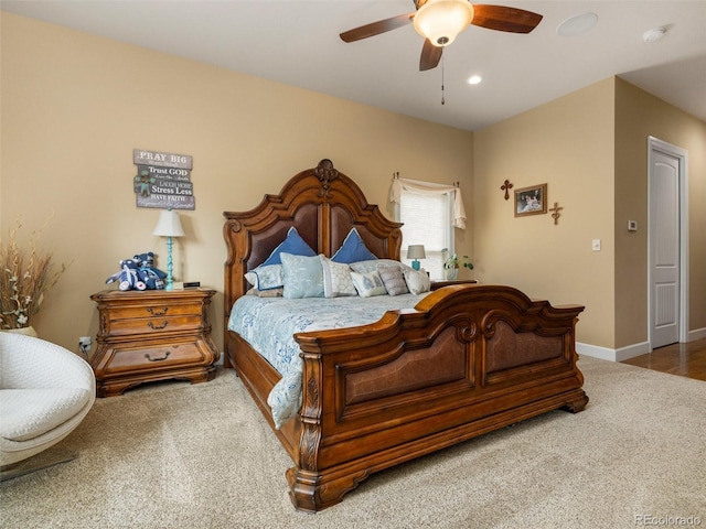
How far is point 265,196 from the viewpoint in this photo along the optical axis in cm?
362

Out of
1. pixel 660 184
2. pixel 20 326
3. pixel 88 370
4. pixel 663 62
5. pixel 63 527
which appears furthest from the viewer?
pixel 660 184

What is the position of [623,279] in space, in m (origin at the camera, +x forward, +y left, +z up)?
(3.66, -2.88, -0.16)

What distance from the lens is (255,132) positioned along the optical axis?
11.9 feet

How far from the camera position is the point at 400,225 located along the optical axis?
4.40 m

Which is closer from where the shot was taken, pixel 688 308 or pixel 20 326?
pixel 20 326

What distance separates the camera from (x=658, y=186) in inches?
162

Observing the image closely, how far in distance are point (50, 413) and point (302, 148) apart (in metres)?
3.17

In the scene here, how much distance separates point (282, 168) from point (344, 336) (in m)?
2.79

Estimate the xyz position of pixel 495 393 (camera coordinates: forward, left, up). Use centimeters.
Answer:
(199, -83, -75)

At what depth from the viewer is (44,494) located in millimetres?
1513

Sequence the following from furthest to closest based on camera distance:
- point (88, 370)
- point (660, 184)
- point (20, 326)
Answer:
point (660, 184)
point (20, 326)
point (88, 370)

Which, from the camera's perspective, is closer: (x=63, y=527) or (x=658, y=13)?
(x=63, y=527)

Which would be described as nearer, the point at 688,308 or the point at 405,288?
the point at 405,288

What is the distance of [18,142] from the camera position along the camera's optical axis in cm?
271

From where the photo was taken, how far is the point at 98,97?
2.97m

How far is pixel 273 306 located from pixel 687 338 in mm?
5236

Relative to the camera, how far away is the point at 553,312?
2.26 meters

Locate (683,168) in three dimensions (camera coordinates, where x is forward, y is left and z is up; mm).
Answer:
(4355, -4183, 1222)

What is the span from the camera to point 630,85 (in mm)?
3732

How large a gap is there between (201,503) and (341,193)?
10.5 ft

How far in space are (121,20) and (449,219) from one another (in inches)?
164

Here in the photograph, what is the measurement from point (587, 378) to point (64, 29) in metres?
5.35
